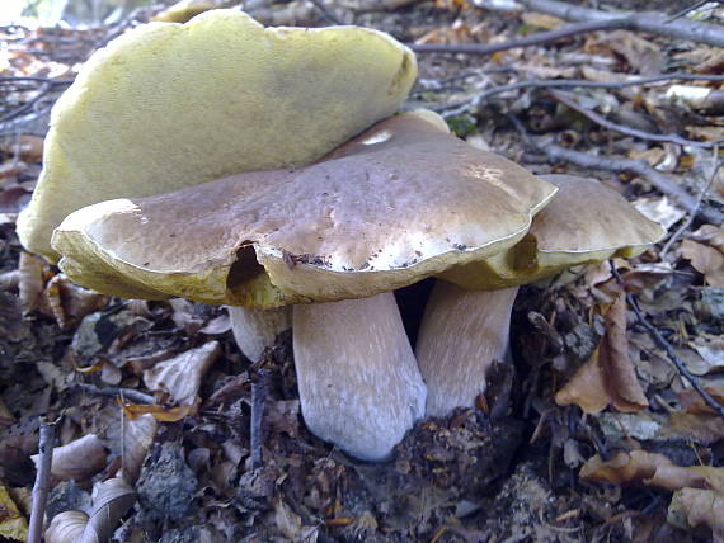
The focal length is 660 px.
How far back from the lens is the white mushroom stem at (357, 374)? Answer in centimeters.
25.1 cm

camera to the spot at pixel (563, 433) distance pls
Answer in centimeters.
26.3 cm

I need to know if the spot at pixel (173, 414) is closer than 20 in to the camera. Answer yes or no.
yes

